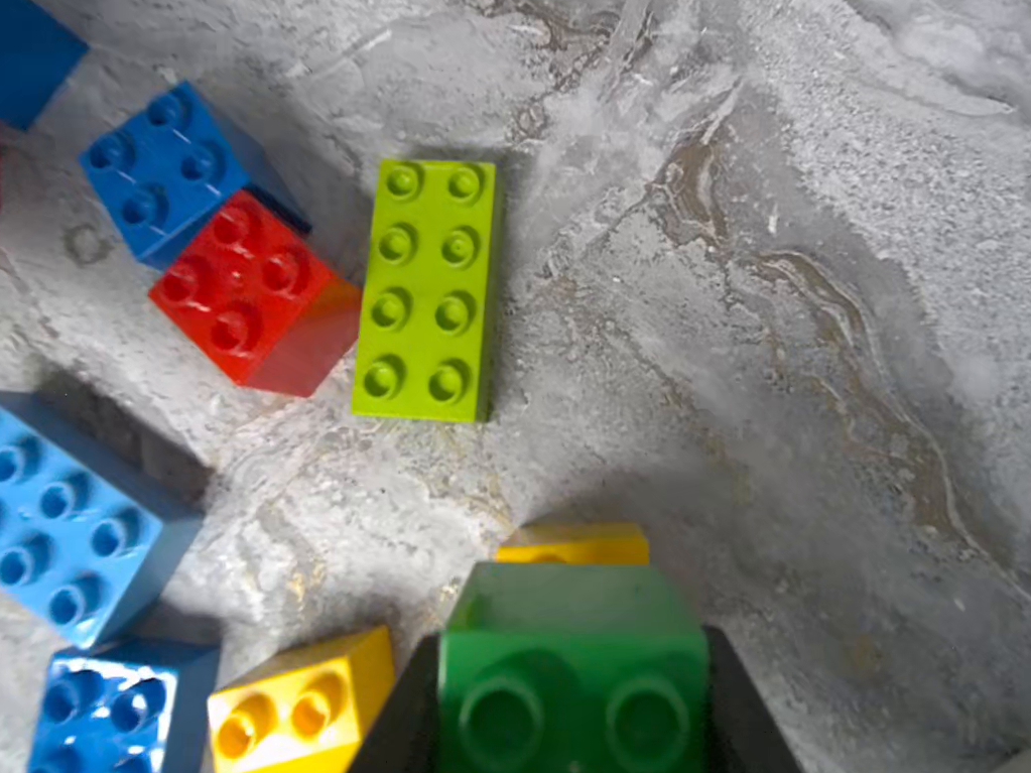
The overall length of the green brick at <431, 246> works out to 63 mm.
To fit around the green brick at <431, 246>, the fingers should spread 33 mm.
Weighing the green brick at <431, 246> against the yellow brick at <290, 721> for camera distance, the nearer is the yellow brick.
